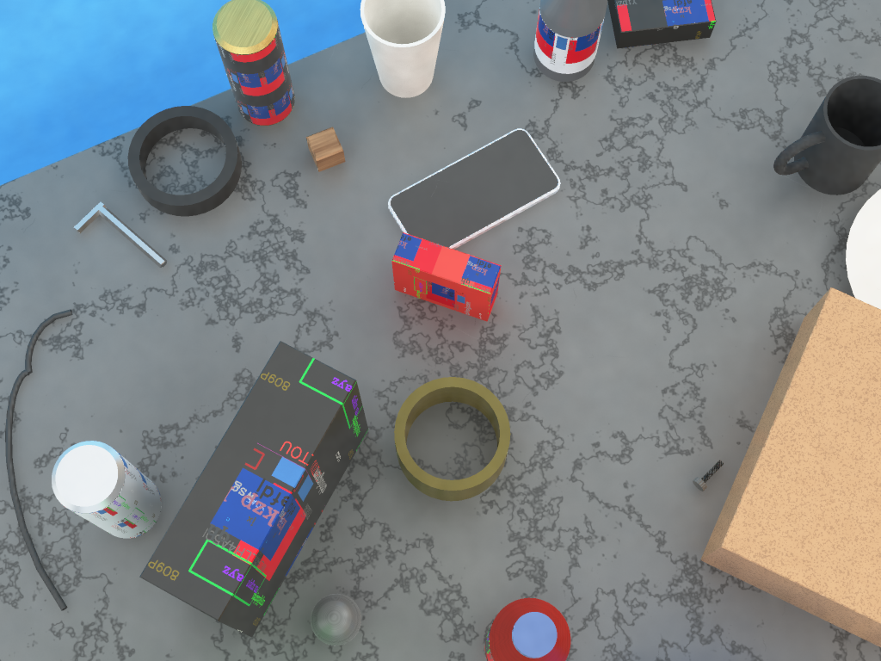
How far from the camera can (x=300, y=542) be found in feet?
3.304

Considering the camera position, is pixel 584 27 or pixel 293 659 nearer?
pixel 293 659

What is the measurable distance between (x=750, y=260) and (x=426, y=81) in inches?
12.91

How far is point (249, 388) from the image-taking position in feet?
3.499

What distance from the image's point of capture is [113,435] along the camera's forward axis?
3.460 feet

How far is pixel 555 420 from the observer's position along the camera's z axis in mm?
1058

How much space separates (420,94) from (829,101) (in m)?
0.359

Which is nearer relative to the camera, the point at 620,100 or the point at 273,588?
the point at 273,588

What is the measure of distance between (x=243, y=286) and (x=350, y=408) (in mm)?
213

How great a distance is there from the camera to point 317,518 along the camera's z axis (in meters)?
1.029

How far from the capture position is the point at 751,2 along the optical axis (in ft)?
3.865

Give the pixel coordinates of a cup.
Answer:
(403,27)

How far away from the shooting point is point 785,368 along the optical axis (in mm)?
1048

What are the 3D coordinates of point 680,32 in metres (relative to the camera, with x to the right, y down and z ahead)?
(0.218, -0.272, 1.149)

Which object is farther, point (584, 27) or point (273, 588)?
point (584, 27)

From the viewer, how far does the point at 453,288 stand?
103.4 cm

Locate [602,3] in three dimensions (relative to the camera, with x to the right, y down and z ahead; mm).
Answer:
(137, -277, 1067)

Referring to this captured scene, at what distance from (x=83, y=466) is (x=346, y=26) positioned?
707 millimetres
